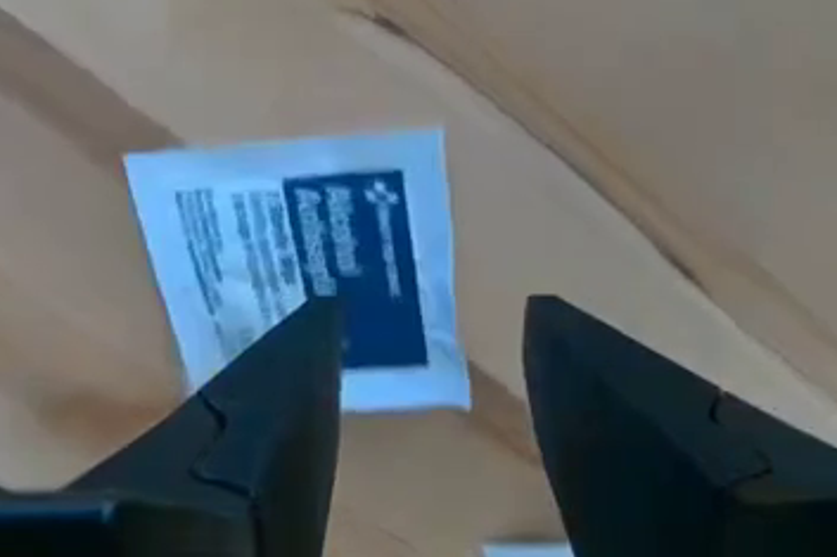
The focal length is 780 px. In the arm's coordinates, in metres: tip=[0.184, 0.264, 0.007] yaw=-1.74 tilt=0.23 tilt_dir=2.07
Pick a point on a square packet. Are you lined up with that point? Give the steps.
Square packet: at (299, 261)
Spot straight below the gripper: (448, 253)
Offset right in the picture: about -0.025 m
Offset up in the picture: about -0.004 m
Picture right, in the arm's axes = (cos(yaw), sin(yaw)) = (cos(-1.74), sin(-1.74)) = (-0.168, -0.986)
Picture up, in the arm's axes = (-sin(yaw), cos(yaw)) = (0.986, -0.168)
Move = offset right * picture right + offset up * picture up = -0.025 * (-0.168, -0.986) + (-0.004) * (0.986, -0.168) = (0.000, 0.025) m
New position = tip + move = (0.184, 0.264) + (0.000, 0.025) = (0.184, 0.289) m
Distance to move = sqrt(0.000^2 + 0.025^2) = 0.025 m
Lined up (within 0.02 m)? 0.025 >= 0.02, so no
